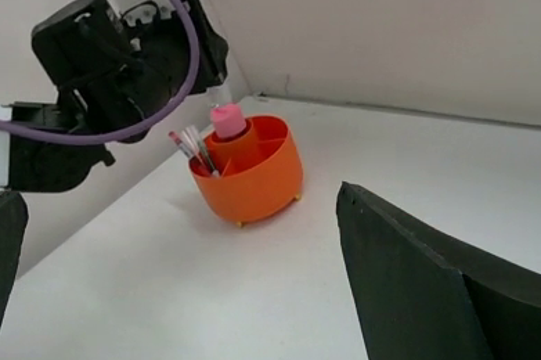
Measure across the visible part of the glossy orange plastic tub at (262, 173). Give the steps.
Real size: about 13.9 cm
Edges: (202, 192), (297, 150)
Size in the image = sqrt((297 - 202)^2 + (192 - 150)^2) = 104 px
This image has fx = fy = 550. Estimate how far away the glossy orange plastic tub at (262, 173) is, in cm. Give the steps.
Depth = focal length * real size / size in the image = 550 * 13.9 / 104 = 73.5 cm
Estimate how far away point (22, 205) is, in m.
0.15
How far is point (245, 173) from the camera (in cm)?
69.3
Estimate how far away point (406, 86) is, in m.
0.84
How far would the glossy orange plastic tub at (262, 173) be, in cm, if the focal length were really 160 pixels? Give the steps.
Depth = focal length * real size / size in the image = 160 * 13.9 / 104 = 21.4 cm
